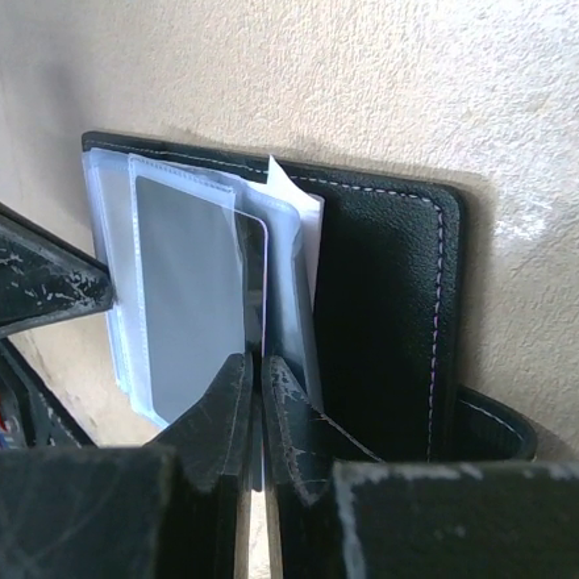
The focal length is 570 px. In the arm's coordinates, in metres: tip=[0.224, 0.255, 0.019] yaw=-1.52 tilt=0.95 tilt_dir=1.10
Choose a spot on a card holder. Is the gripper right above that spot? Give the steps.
Card holder: pixel (398, 402)
Where the gripper would land: (294, 356)
Error right in the image: about 0.038 m
Error up in the image: about 0.008 m (measured in the arm's xy plane; from this camera angle, the point appears below the landing spot)
Image right, in the arm's axes = (cos(yaw), sin(yaw)) = (cos(-1.52), sin(-1.52)) = (0.051, -0.999)
Image up, in the arm's axes = (-sin(yaw), cos(yaw)) = (0.999, 0.051)
Move = error right * image right + error up * image up = 0.038 * (0.051, -0.999) + 0.008 * (0.999, 0.051) = (0.010, -0.038) m
New position = tip + move = (0.224, 0.255) + (0.010, -0.038) = (0.234, 0.217) m
Length of the move = sqrt(0.010^2 + (-0.038)^2) = 0.039 m
Lined up (within 0.02 m)? 0.039 >= 0.02, so no
